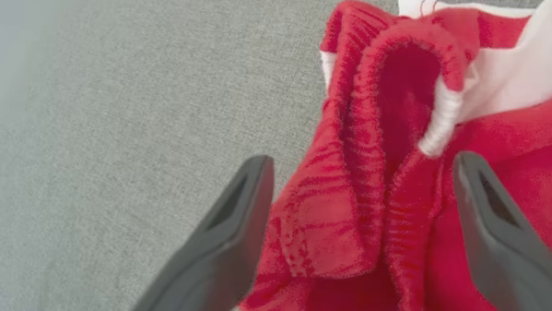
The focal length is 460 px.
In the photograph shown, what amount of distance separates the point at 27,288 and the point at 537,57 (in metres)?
0.349

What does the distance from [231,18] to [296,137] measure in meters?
0.106

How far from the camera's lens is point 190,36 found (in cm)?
29.6

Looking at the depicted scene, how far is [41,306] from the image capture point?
322mm

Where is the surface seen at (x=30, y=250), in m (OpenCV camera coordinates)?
(-0.168, 0.066, 0.357)

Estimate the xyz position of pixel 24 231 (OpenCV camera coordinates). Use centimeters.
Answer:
(-18.0, 5.5, 37.5)

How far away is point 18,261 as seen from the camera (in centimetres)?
36.5

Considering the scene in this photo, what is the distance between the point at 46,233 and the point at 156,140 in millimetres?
125

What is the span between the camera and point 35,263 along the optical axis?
0.345 m

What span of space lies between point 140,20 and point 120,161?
4.47 inches

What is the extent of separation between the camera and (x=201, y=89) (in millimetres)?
266

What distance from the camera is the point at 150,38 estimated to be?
1.093 ft

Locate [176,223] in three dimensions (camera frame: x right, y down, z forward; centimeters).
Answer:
(-4.8, 3.4, 24.3)

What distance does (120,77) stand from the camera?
34.3cm

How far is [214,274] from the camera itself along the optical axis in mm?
83

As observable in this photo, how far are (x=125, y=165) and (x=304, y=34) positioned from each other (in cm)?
14.0

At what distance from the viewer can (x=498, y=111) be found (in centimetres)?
12.5

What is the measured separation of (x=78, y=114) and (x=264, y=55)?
192mm

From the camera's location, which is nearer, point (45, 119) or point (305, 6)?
point (305, 6)
